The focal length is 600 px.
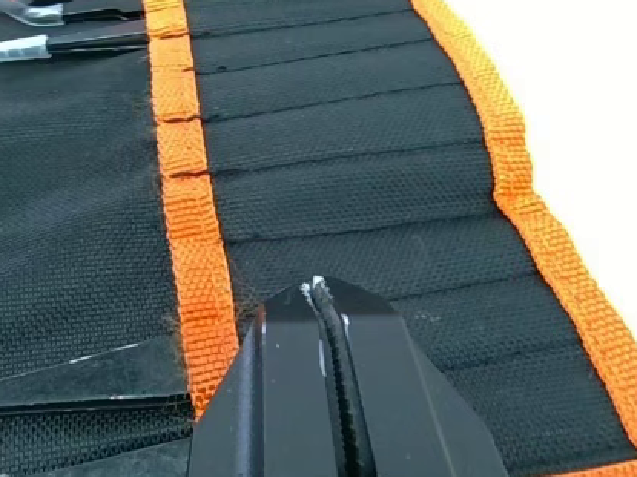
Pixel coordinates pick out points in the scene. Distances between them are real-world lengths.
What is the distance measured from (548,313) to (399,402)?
0.054 meters

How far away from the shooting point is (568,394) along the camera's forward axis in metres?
0.101

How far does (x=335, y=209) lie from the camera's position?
11.9 centimetres

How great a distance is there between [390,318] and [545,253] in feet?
0.163

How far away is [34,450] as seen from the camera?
90mm

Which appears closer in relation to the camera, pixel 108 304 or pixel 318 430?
pixel 318 430

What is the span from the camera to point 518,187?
12.4 cm

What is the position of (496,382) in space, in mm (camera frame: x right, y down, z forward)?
(29, 24, 101)

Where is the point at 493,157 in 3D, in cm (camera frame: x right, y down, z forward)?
(3.5, -1.7, 12.8)

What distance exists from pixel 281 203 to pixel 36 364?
0.054 meters

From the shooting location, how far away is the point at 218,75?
14.1 centimetres

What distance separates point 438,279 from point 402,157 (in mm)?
29

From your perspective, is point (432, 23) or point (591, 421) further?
point (432, 23)

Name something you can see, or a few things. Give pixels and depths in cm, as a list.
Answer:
- tweezers (17, 385): 9.4 cm

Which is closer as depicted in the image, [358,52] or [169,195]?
[169,195]

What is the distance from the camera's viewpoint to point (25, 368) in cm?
9.7

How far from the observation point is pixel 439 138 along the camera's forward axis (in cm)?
13.0

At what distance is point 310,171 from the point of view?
0.124m
